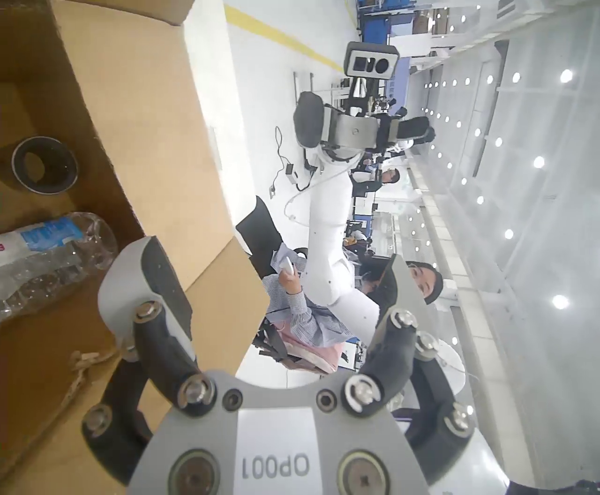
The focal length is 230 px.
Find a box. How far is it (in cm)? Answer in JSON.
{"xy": [101, 79], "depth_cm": 13.4}
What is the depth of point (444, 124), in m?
6.98
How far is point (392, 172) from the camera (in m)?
3.15
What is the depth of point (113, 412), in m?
0.07
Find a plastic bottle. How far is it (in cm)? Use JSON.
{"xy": [44, 258], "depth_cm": 20.7}
